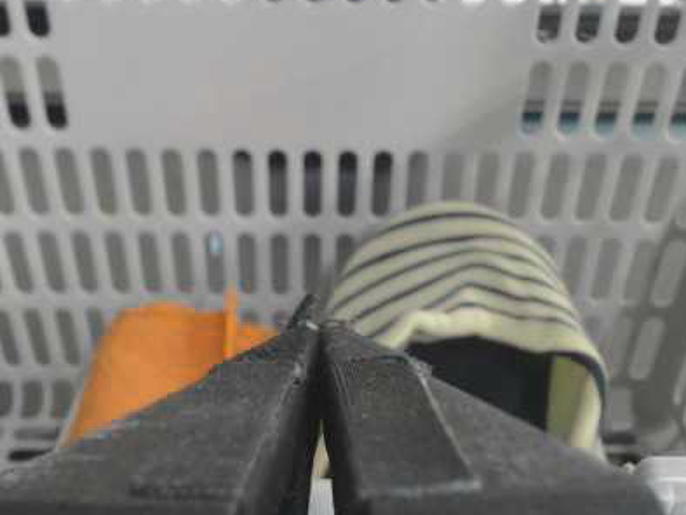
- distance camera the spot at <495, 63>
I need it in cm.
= 40.2
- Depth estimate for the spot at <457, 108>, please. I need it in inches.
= 16.3
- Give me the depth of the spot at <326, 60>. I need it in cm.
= 39.6
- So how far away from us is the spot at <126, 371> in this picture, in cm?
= 41.0
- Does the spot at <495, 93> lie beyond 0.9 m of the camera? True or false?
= false
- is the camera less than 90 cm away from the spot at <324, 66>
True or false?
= true
